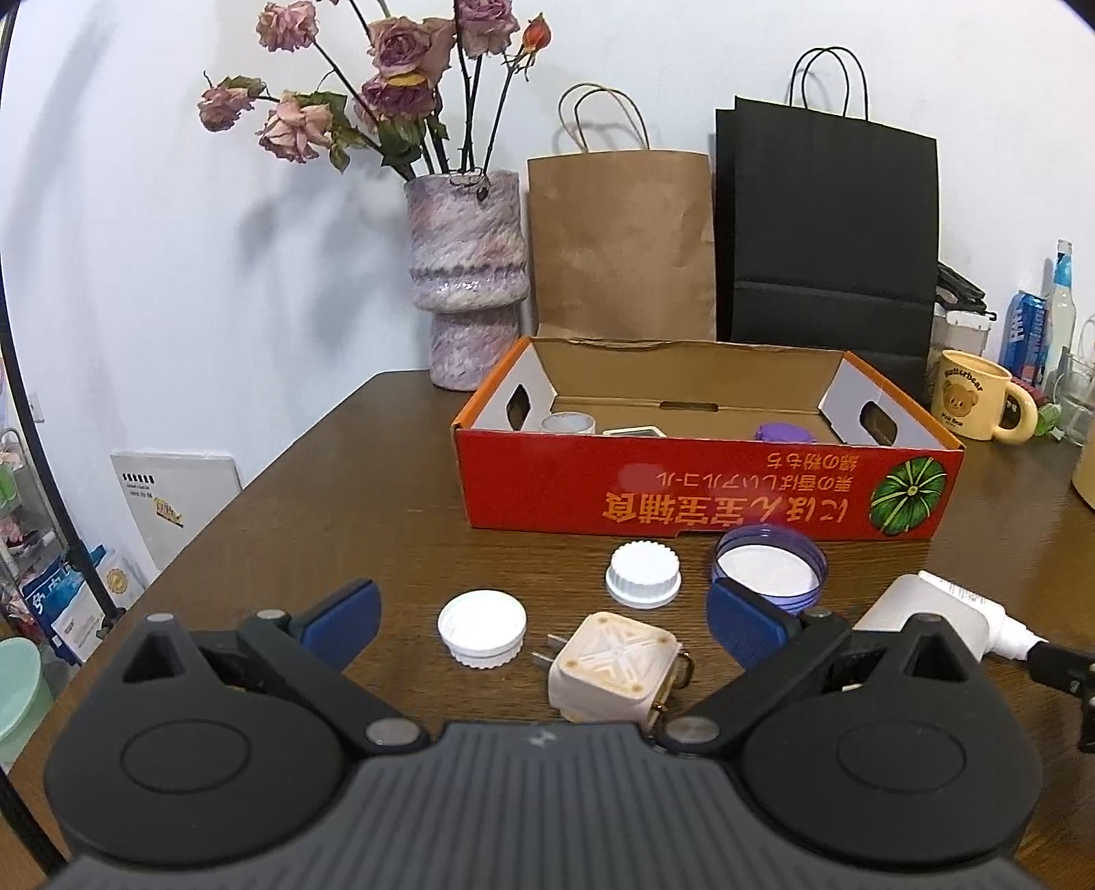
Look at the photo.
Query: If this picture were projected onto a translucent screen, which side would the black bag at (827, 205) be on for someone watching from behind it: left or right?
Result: left
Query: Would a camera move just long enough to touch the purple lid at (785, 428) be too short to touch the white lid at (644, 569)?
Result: no
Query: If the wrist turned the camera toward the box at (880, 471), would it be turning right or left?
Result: right
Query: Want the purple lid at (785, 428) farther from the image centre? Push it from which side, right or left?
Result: left
